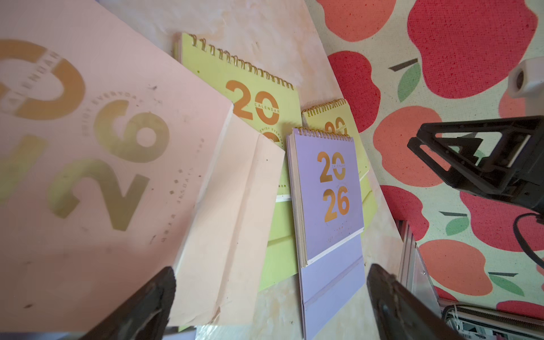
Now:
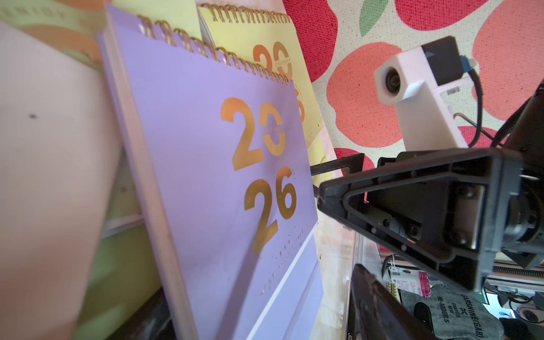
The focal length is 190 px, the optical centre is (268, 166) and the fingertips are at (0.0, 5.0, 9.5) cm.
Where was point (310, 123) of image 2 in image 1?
[360, 163]
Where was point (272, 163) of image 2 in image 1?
[336, 183]
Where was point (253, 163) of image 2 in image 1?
[327, 181]
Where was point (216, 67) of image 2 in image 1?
[313, 141]
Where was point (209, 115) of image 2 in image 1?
[311, 161]
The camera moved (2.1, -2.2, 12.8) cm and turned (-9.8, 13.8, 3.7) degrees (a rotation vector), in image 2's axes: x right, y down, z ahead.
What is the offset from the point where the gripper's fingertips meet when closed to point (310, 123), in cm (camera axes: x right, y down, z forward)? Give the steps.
Match in image 1: (360, 163)
Lens distortion: small
With the camera's turn undone = (360, 163) rotated by (9.8, -13.8, -3.7) degrees = (308, 127)
Disparity in y = 127 − 123 = 4 px, too small to triangulate
Estimated depth ≈ 23.7 cm
Right of the camera ≈ 5.3 cm
Down from the camera ≈ -5.1 cm
From the fingertips = (right, down, depth) − fingertips = (5.3, -5.1, 23.7) − (0.0, 5.0, 9.5) = (5.3, -10.1, 14.2) cm
Between the fingers? no
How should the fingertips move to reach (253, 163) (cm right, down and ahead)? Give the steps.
Match in image 1: (327, 181)
Lens distortion: small, but non-square pixels can throw off triangulation
Estimated depth ≈ 10.9 cm
Right of the camera = (x − centre x) × depth ÷ focal length = (253 − 268) × 10.9 ÷ 190 = -0.9 cm
Down from the camera = (y − centre y) × depth ÷ focal length = (163 − 166) × 10.9 ÷ 190 = -0.2 cm
From the fingertips = (right, down, depth) − fingertips = (-0.9, -0.2, 10.9) − (0.0, 5.0, 9.5) = (-0.9, -5.2, 1.4) cm
Between the fingers? no
